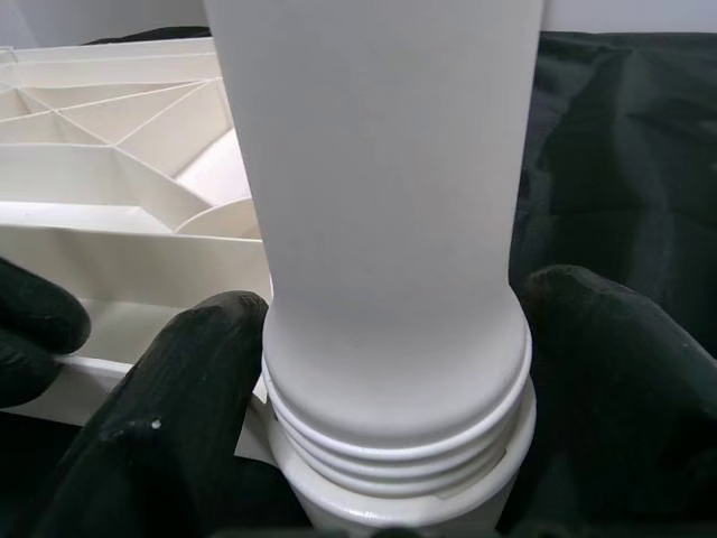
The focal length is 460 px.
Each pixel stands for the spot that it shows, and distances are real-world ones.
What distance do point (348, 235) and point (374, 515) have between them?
44 millimetres

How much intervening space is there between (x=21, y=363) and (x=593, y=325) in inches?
4.43

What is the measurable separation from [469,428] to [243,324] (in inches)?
1.61

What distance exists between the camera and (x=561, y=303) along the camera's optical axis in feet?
0.266

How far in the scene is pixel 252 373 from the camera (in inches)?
3.10

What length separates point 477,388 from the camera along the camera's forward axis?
66 mm

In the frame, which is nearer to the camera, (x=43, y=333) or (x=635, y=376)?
(x=635, y=376)

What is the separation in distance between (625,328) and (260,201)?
0.056 m

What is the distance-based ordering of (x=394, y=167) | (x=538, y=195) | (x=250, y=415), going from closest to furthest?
(x=394, y=167), (x=250, y=415), (x=538, y=195)

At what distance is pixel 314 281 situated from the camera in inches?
2.44

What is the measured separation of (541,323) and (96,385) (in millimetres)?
101

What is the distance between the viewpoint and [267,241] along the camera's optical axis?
6.2 cm

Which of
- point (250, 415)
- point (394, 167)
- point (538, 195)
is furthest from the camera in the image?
point (538, 195)

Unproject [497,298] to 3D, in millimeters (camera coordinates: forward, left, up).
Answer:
(63, -20, -5)

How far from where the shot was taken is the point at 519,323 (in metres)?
0.070

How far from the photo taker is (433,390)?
0.064 m

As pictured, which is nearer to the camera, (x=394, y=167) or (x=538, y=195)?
(x=394, y=167)

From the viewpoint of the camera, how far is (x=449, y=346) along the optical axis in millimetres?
63

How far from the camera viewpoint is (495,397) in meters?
0.067

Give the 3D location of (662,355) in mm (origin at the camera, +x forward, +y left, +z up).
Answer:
(62, -42, -13)

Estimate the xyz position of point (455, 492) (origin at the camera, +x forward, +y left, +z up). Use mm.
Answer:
(69, -15, -35)

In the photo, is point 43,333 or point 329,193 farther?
point 43,333
